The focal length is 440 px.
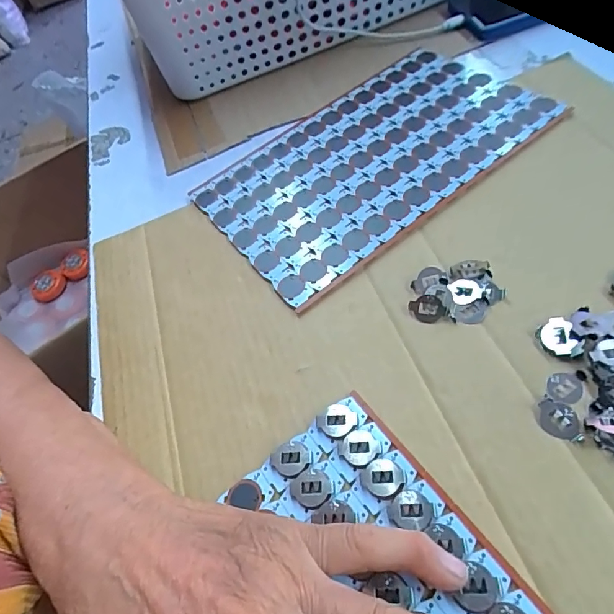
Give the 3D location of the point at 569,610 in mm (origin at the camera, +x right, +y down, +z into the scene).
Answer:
(103, 120, 174)

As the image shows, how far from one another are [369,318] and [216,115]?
10.54 inches

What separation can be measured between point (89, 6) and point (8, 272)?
1.758 feet

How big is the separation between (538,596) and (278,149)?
0.327 metres

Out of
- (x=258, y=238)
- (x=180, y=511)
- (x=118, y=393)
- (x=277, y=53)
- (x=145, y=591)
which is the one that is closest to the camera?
(x=145, y=591)

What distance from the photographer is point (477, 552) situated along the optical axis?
7.42 inches

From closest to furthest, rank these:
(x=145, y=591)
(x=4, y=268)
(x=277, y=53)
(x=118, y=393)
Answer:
(x=145, y=591) → (x=118, y=393) → (x=277, y=53) → (x=4, y=268)

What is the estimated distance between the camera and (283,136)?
0.366 m

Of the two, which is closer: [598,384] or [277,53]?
[598,384]

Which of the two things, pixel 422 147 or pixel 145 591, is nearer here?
pixel 145 591

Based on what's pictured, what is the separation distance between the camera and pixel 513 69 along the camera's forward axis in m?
0.373

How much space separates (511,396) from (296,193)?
202 millimetres

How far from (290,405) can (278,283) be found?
0.084 metres

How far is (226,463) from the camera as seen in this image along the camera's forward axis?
0.767 feet

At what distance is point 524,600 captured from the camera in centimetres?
17.7

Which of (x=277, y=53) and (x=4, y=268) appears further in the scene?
(x=4, y=268)

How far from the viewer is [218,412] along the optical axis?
248 mm

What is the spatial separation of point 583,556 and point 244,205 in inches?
11.20

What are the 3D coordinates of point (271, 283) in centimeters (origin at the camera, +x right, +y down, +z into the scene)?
(-2.3, -1.6, 29.1)

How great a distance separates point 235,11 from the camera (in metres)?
0.357

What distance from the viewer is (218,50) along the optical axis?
15.19 inches

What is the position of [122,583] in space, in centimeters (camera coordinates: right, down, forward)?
(-7.0, 10.5, 16.9)

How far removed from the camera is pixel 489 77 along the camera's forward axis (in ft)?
1.216
